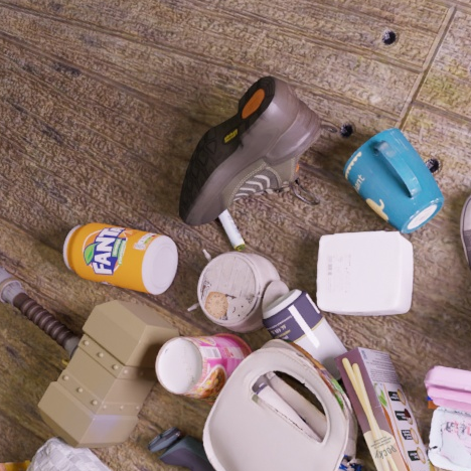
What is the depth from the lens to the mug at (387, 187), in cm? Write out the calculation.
Opposite edges: (363, 143), (428, 222)
True size parallel to the image plane ≈ 11.8 cm
Apparent size = √((428 - 363)² + (222 - 143)²) = 102 px
Focal length ≈ 920 px
Distance from the camera = focal length · true size / apparent size = 920 · 11.8 / 102 = 106.4 cm
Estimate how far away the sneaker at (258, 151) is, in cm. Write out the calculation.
Opposite edges: (304, 102), (185, 223)
True size parallel to the image plane ≈ 21.3 cm
Apparent size = √((304 - 185)² + (223 - 102)²) = 170 px
Distance from the camera = focal length · true size / apparent size = 920 · 21.3 / 170 = 115.3 cm
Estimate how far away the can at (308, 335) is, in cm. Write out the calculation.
Opposite edges: (277, 299), (337, 379)
True size parallel to the image plane ≈ 12.1 cm
Apparent size = √((337 - 277)² + (379 - 299)²) = 100 px
Distance from the camera = focal length · true size / apparent size = 920 · 12.1 / 100 = 111.3 cm
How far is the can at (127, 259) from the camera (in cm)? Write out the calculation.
Opposite edges: (63, 244), (177, 269)
True size parallel to the image plane ≈ 15.6 cm
Apparent size = √((177 - 63)² + (269 - 244)²) = 117 px
Distance from the camera = focal length · true size / apparent size = 920 · 15.6 / 117 = 122.7 cm
